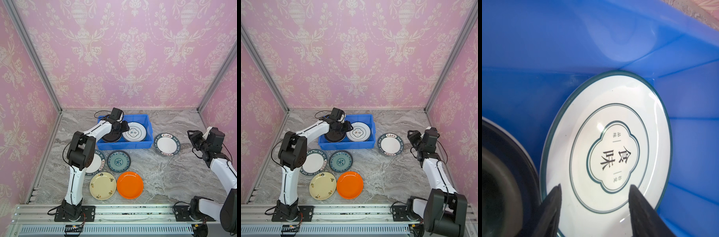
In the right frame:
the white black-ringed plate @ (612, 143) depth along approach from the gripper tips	0.062 m
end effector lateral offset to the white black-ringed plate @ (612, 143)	0.021 m right
